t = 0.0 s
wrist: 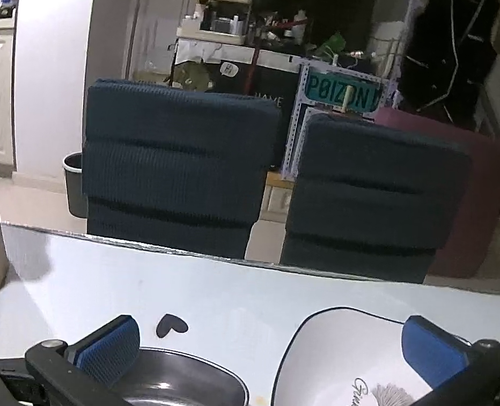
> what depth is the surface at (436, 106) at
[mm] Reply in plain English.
That's 1748 millimetres.
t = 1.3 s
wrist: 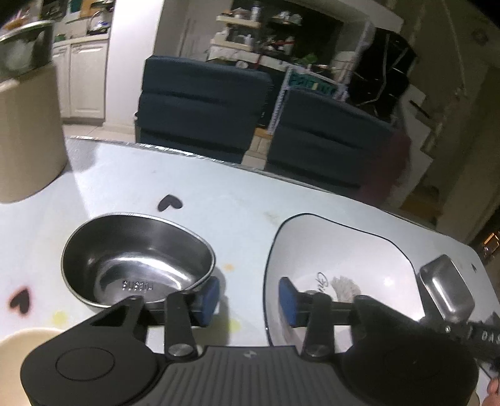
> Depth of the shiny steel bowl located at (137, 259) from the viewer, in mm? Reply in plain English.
It's roughly 192 millimetres from the lens.
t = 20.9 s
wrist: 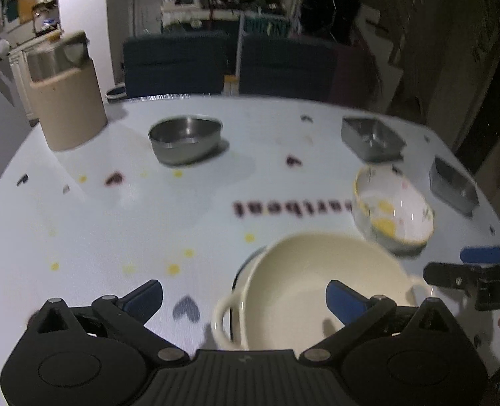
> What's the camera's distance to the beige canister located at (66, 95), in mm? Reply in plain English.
The camera is 318 millimetres from the beige canister located at (66, 95).
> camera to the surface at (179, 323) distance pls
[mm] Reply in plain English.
I'd estimate 226 millimetres.
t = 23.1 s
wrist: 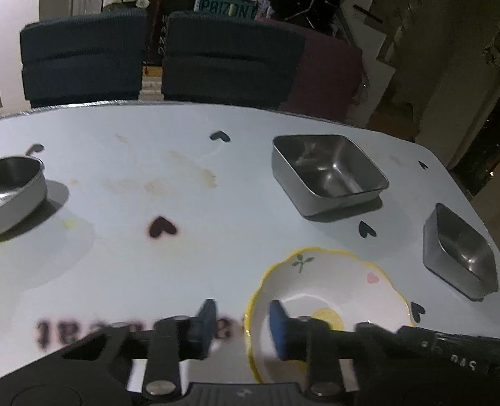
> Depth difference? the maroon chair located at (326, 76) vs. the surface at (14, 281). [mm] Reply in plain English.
Estimated 1554 millimetres.
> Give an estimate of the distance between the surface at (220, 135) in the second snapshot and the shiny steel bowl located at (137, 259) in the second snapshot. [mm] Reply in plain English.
About 571 millimetres, straight-line.
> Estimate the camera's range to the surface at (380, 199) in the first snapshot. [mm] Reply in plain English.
About 802 millimetres from the camera.
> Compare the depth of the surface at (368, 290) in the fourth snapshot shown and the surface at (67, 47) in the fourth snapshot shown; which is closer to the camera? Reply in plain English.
Pretty sure it's the surface at (368, 290) in the fourth snapshot shown.
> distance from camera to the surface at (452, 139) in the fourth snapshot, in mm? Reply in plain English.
The camera is 2093 millimetres from the surface at (452, 139) in the fourth snapshot.
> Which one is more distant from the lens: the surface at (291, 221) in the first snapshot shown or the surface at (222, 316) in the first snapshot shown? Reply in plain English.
The surface at (291, 221) in the first snapshot shown is more distant.
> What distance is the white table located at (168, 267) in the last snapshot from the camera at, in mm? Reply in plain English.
The white table located at (168, 267) in the last snapshot sits about 231 millimetres away.
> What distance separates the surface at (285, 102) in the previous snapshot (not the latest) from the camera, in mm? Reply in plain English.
Roughly 580 millimetres.
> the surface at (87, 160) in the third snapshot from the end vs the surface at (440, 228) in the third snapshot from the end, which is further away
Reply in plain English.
The surface at (440, 228) in the third snapshot from the end is further away.
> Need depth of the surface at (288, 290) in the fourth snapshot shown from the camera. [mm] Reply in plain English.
226 millimetres.
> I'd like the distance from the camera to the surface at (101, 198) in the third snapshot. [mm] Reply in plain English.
It's roughly 321 millimetres from the lens.
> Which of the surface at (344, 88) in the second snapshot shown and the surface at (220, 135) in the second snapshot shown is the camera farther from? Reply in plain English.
The surface at (344, 88) in the second snapshot shown lies farther out.
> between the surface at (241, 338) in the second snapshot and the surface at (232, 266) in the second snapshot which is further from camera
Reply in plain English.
The surface at (232, 266) in the second snapshot.
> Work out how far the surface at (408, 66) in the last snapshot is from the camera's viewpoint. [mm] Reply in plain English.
Depth: 1996 millimetres.
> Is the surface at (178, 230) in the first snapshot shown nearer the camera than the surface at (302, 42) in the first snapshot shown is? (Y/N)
Y
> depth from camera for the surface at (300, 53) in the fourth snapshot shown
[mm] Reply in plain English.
About 744 millimetres.
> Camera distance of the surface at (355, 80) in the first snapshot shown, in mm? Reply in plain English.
I'd estimate 1793 millimetres.
